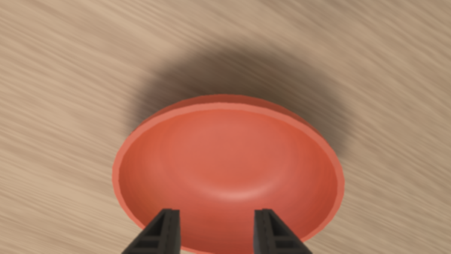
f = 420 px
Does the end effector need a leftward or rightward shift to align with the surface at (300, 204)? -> Right.
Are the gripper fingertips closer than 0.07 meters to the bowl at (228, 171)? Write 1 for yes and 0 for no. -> 0
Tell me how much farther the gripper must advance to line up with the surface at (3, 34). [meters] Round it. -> 0.08 meters.
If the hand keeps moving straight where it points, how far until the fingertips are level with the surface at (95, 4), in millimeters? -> 73 millimeters.
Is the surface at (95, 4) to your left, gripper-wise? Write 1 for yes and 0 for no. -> 1
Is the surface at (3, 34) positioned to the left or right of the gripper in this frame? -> Left.
